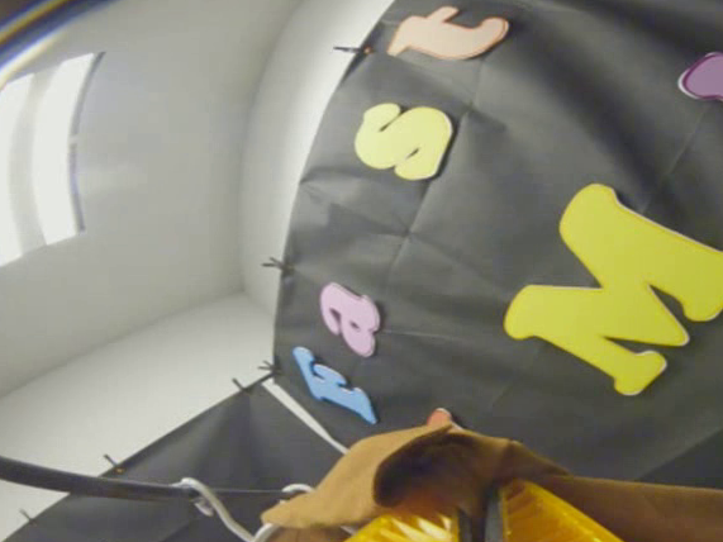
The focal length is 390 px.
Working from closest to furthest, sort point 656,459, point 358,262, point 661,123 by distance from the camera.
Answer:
point 661,123 < point 656,459 < point 358,262

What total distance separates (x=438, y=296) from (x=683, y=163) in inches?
19.53

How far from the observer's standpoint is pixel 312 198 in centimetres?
87.9

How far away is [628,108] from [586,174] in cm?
12.9

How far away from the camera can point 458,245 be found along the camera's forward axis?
63.3 cm

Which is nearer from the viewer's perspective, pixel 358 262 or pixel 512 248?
pixel 512 248

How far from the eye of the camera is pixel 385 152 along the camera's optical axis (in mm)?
684

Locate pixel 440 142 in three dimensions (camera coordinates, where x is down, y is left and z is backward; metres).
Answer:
(-0.247, -0.110, -0.591)

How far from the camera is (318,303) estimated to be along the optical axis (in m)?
0.98

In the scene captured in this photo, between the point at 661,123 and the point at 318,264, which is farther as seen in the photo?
the point at 318,264

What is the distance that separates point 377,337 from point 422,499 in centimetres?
75.9

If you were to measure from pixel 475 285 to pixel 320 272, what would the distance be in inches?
16.46

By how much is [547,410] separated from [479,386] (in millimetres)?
148

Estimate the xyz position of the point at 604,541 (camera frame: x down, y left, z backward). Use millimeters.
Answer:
(75, -56, -57)

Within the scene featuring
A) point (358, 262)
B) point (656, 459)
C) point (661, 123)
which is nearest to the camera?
point (661, 123)

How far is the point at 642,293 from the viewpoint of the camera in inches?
16.34

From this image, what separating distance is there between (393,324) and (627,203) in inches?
21.35

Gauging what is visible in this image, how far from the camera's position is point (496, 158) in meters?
0.53

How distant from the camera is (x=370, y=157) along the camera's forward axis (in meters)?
0.71

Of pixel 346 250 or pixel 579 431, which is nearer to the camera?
pixel 579 431

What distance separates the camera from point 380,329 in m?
0.84

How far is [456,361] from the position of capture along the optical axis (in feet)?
2.34

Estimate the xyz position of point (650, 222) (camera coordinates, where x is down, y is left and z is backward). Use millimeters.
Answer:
(-93, -346, -378)
